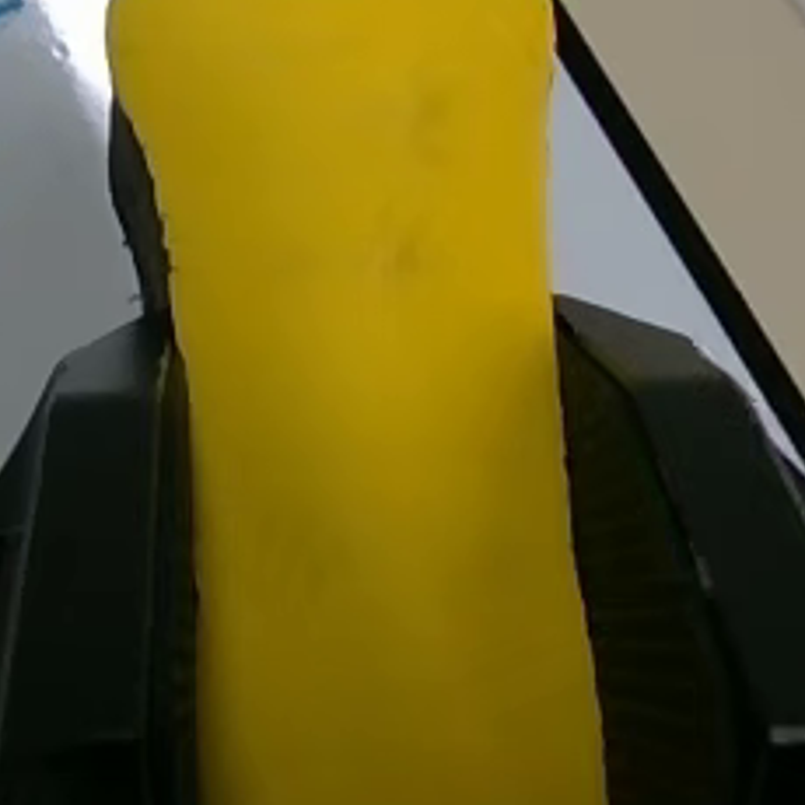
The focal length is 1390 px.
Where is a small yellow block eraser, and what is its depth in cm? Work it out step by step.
Position in the image: (358, 449)
Edges: (192, 443), (561, 409)
Apparent span = √((561 − 192)² + (443 − 409)²) = 371 px
True span ≈ 2.4 cm
Distance from the camera = focal length × true span / apparent span = 1390 × 2.4 / 371 = 9.0 cm
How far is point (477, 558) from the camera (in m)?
0.09
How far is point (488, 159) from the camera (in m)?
0.09
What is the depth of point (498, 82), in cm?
9.3
